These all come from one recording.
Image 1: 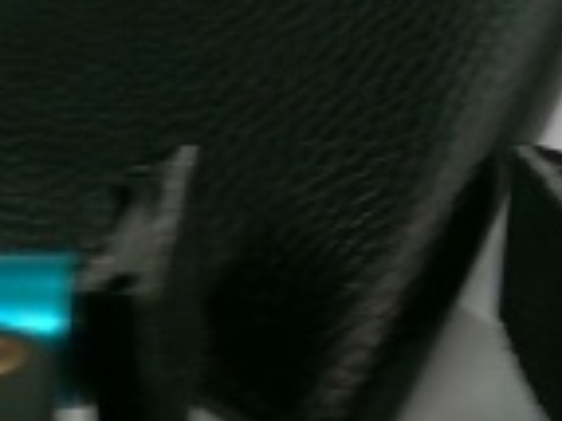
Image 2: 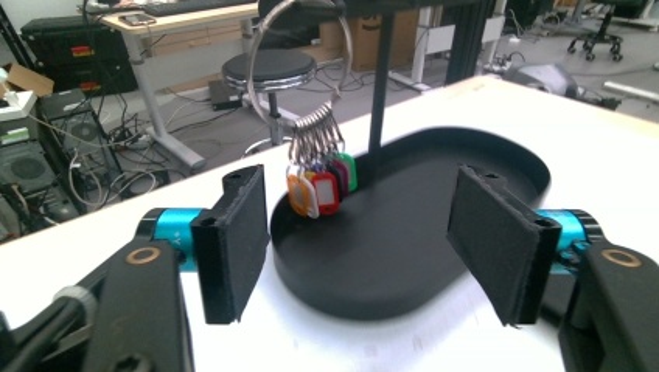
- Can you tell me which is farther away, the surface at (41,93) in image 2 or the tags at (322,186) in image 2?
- the surface at (41,93) in image 2
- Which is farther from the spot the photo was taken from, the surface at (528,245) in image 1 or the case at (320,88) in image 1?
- the case at (320,88) in image 1
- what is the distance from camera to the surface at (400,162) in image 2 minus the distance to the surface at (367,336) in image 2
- 0.167 meters
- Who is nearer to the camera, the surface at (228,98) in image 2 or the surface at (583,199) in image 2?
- the surface at (583,199) in image 2
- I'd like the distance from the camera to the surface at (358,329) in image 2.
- 0.233 meters
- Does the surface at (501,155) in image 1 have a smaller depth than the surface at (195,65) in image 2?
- yep
